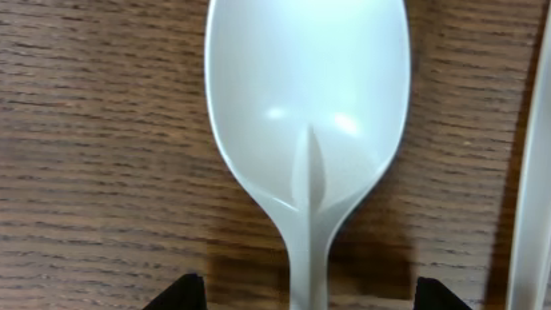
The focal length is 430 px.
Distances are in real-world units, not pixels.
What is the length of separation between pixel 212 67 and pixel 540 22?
66 mm

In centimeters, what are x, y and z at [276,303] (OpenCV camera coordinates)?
(0.1, 3.5, 10.3)

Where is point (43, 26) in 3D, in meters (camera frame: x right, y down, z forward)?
(-0.046, -0.026, 0.089)

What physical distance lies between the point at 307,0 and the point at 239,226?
50 millimetres

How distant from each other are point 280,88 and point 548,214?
0.219ft

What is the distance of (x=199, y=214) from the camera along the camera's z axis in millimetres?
98

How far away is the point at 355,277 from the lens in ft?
0.328

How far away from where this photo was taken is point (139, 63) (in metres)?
0.089

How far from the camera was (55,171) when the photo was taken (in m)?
0.097

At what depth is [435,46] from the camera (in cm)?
8.5

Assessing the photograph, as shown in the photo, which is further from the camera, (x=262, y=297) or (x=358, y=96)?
(x=262, y=297)

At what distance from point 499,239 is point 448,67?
42 mm

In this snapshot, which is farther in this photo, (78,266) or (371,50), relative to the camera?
(78,266)

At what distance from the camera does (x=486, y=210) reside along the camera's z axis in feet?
0.308

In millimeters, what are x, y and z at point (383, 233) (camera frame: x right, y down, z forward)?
(24, 18, 97)

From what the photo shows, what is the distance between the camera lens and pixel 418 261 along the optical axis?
0.098m

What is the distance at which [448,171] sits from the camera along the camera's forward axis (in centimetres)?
9.2

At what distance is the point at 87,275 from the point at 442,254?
3.20 inches

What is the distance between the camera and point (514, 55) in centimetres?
8.5

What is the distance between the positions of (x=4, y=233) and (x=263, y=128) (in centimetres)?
6.4
